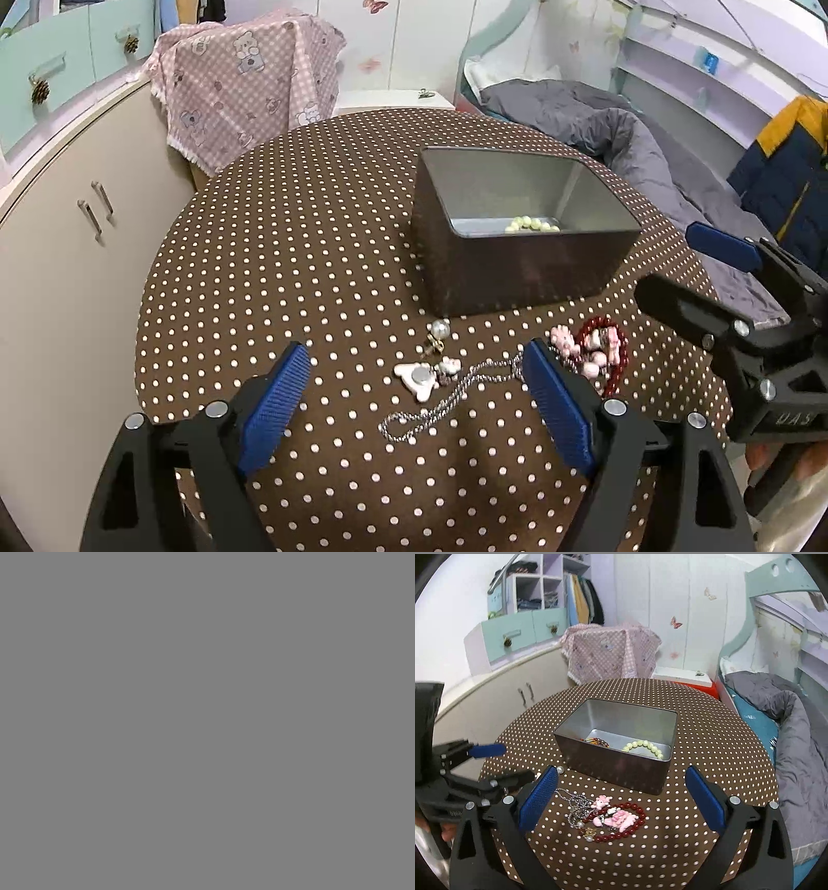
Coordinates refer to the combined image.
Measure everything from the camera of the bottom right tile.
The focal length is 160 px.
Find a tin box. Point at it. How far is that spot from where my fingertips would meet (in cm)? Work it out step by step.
Where the fingertips would meet: at (621, 766), depth ≈ 12.9 cm
Tin box: at (616, 753), depth ≈ 16.0 cm
Forward = object depth − fingertip depth = 16.0 − 12.9 = 3.1 cm
Right of the fingertips ≈ -0.5 cm
Down from the fingertips ≈ -0.5 cm
Distance = √(forward² + right² + down²) = √(3.1² + (-0.5)² + (-0.5)²) = 3.2 cm
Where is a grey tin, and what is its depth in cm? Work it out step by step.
Location: (619, 719)
Edges: (606, 781), (620, 702)
Span in the image = √((620 − 606)² + (781 − 702)²) = 80 px
Real span ≈ 11.5 cm
Depth = focal length × real span ÷ span in the image = 160 × 11.5 ÷ 80 = 23.0 cm
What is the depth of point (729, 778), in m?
0.18
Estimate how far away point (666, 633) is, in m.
1.39
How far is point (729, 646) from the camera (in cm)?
118.9
